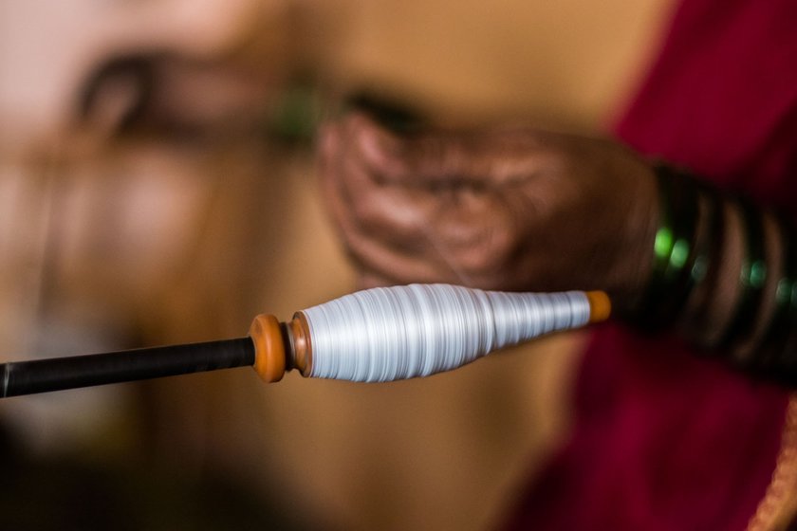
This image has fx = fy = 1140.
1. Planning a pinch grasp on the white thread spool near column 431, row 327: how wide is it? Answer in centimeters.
3.1 centimeters.
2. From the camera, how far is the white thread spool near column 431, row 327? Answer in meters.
0.394 meters.
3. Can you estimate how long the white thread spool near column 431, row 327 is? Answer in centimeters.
10.4 centimeters.
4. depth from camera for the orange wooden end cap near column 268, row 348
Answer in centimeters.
37.2 centimeters.
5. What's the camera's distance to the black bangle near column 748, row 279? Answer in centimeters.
45.1 centimeters.
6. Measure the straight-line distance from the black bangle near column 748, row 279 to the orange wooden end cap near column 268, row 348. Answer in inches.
7.8 inches.
